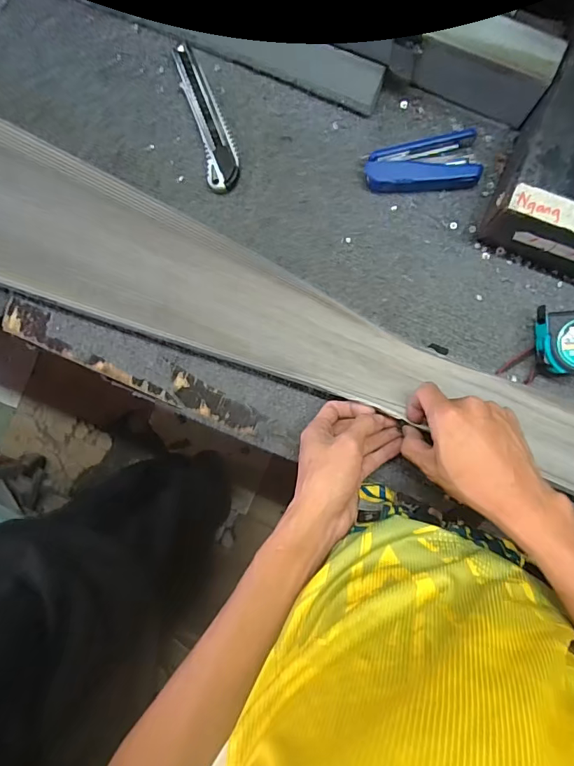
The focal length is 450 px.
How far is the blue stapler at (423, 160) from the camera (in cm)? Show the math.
Opposite edges: (365, 184), (481, 163)
Real span across the line of sight ~ 11.7 cm
Span in pixels = sqrt((481 - 365)**2 + (184 - 163)**2) = 118 px
Depth = focal length * real span / span in pixels = 450 * 11.7 / 118 = 44.6 cm
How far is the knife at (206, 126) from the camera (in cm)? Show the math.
Opposite edges: (184, 43), (227, 194)
Real span across the line of sight ~ 16.0 cm
Span in pixels = sqrt((227 - 184)**2 + (194 - 43)**2) = 157 px
Depth = focal length * real span / span in pixels = 450 * 16.0 / 157 = 45.9 cm
